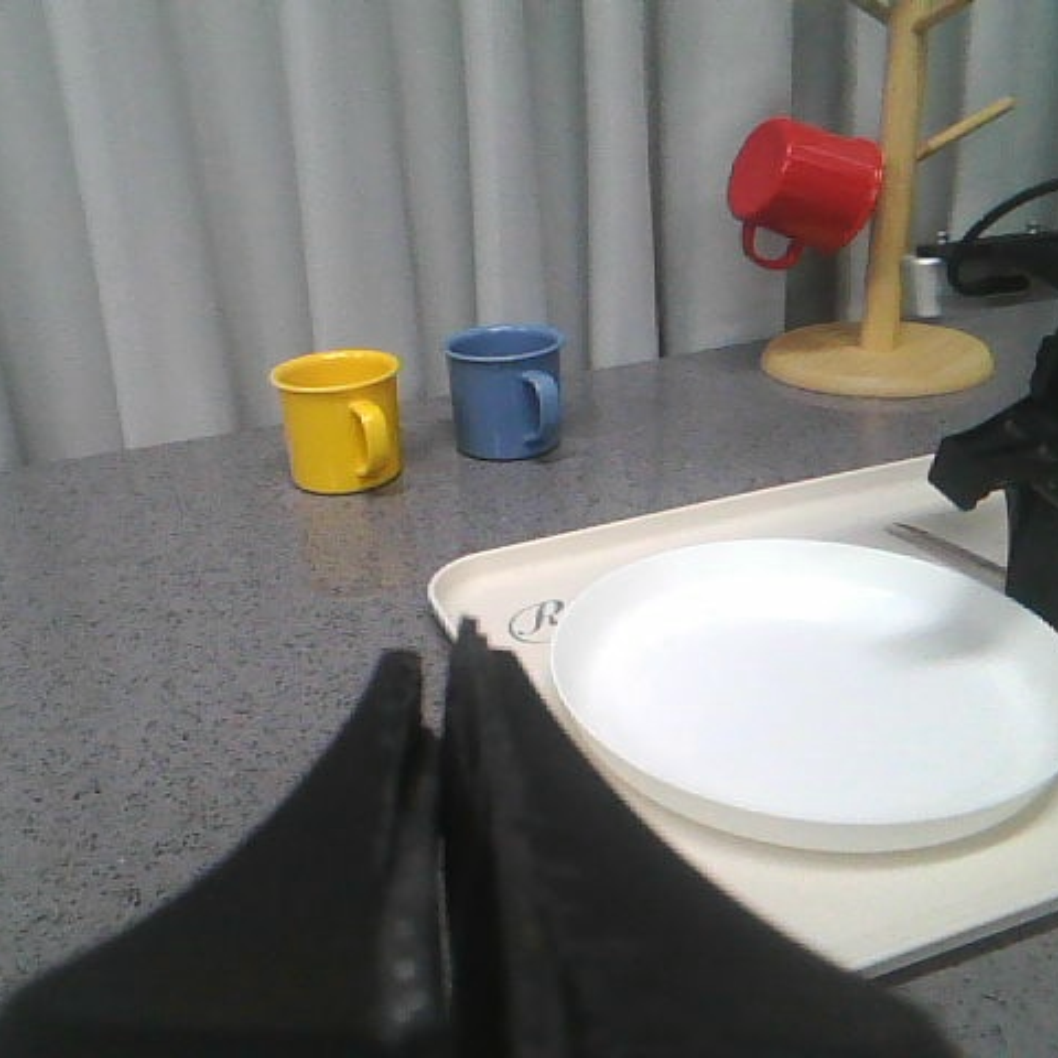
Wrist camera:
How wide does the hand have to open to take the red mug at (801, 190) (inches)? roughly 3.8 in
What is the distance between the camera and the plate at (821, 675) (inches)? I'd say 16.3 in.
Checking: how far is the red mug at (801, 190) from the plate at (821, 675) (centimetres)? I'd say 37.0 cm.
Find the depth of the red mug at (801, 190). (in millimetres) Roughly 673 mm from the viewpoint.
